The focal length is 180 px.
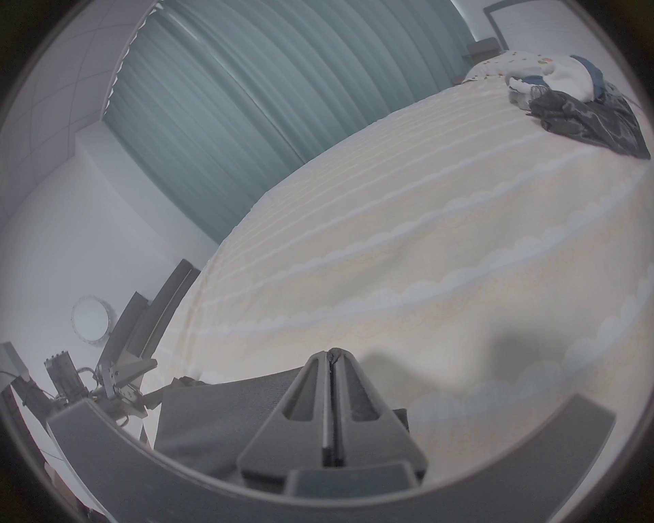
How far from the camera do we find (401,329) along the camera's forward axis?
107 mm

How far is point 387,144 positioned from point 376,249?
0.378 m

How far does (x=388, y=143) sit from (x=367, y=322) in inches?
17.95

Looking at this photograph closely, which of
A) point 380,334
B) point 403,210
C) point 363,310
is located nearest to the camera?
point 380,334

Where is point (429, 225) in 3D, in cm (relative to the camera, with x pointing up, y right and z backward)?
(3.4, 9.6, -14.9)

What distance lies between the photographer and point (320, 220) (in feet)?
0.972

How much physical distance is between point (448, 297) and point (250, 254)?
1.341ft

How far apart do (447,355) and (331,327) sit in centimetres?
8.9

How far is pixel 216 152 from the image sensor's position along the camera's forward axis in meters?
1.302

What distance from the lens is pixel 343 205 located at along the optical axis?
284mm

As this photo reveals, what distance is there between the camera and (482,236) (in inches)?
4.26

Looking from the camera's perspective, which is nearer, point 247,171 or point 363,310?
point 363,310

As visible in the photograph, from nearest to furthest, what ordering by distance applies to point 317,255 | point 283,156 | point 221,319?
point 317,255, point 221,319, point 283,156

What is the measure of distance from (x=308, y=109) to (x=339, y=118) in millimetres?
242

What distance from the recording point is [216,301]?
351mm

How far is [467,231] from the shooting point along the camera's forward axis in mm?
119

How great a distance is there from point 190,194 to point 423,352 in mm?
2376

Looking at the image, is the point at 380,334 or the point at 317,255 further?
the point at 317,255

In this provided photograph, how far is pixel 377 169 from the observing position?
30.8 centimetres

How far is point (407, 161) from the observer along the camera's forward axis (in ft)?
0.854

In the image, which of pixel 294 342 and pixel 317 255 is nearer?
pixel 294 342

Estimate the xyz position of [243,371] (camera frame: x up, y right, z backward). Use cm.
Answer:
(-12.1, -9.2, -16.5)

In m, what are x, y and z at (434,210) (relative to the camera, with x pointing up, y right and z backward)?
(0.052, 0.108, -0.156)
